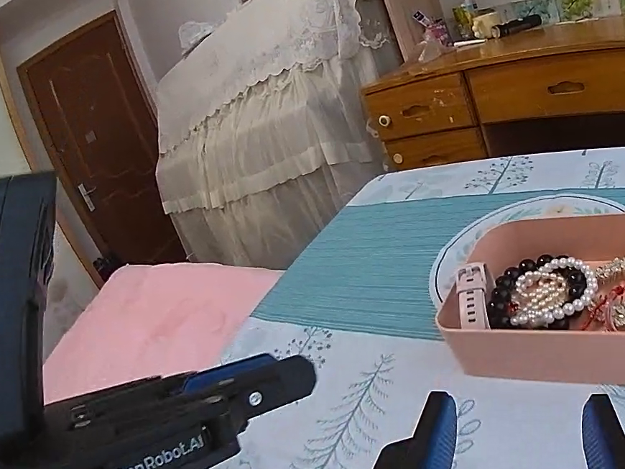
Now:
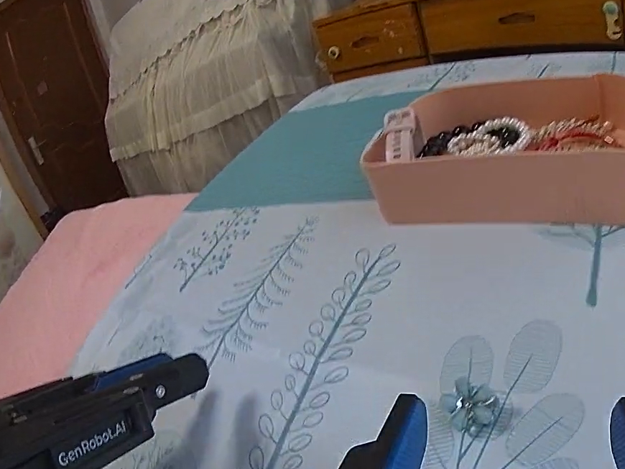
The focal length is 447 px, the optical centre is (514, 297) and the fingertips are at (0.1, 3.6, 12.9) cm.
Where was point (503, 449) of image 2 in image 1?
out of view
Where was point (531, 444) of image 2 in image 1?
out of view
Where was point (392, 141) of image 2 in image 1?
[466, 301]
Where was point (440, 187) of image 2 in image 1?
[514, 351]
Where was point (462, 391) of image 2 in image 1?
out of view
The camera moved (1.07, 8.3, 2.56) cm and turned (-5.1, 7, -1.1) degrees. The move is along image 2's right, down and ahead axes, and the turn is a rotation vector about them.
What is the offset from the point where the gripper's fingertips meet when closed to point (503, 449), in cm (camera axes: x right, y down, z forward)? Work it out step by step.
Match in image 1: out of view, so can't triangulate
Estimated depth ≈ 18.8 cm
Right of the camera ≈ -0.5 cm
Down from the camera ≈ 6.7 cm
Offset = (right, down, depth) − fingertips = (-0.5, 6.7, 18.8) − (0.1, 3.6, 12.9) = (-0.6, 3.1, 5.9) cm
Is that point where the fingertips would close? no
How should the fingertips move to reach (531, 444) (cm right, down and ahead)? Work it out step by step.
Match in image 1: out of view, so can't triangulate
Estimated depth ≈ 18.8 cm
Right of the camera ≈ 0.7 cm
Down from the camera ≈ 6.5 cm
Offset = (right, down, depth) − fingertips = (0.7, 6.5, 18.8) − (0.1, 3.6, 12.9) = (0.6, 2.9, 5.9) cm
Is that point where the fingertips would close? no
